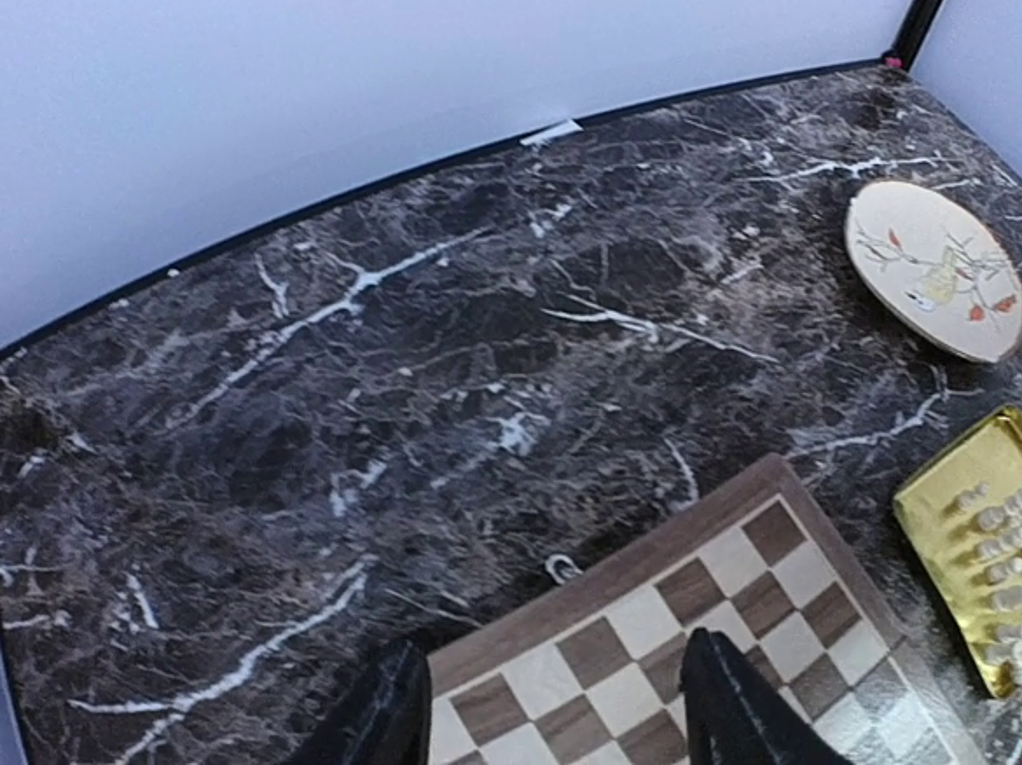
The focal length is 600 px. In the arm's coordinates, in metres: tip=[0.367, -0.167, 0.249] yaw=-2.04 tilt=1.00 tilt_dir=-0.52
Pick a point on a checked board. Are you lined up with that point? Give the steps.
Checked board: pixel (568, 678)
Going straight down, the gripper lands at: (525, 688)
Gap right in the image ~ 0.022 m
Gap up in the image ~ 0.005 m
Image right, in the arm's axes = (cos(yaw), sin(yaw)) = (cos(-2.04), sin(-2.04)) = (-0.452, -0.892)
Image up, in the arm's axes = (-sin(yaw), cos(yaw)) = (0.892, -0.452)
Move = gap right * image right + gap up * image up = 0.022 * (-0.452, -0.892) + 0.005 * (0.892, -0.452) = (-0.005, -0.022) m
Target = tip + move = (0.367, -0.167) + (-0.005, -0.022) = (0.362, -0.189) m
Distance to move = sqrt((-0.005)**2 + (-0.022)**2) = 0.023 m
Lined up (within 0.02 m)? 0.023 >= 0.02, so no
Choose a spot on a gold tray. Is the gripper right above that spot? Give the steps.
Gold tray: pixel (1000, 451)
Going straight down, the gripper lands at: (525, 688)
Gap right in the image ~ 0.367 m
Gap up in the image ~ 0.127 m
Image right, in the arm's axes = (cos(yaw), sin(yaw)) = (cos(-2.04), sin(-2.04)) = (-0.452, -0.892)
Image up, in the arm's axes = (-sin(yaw), cos(yaw)) = (0.892, -0.452)
Move = gap right * image right + gap up * image up = 0.367 * (-0.452, -0.892) + 0.127 * (0.892, -0.452) = (-0.053, -0.385) m
Target = tip + move = (0.367, -0.167) + (-0.053, -0.385) = (0.314, -0.552) m
Distance to move = sqrt((-0.053)**2 + (-0.385)**2) = 0.389 m
Lined up (within 0.02 m)? 0.389 >= 0.02, so no
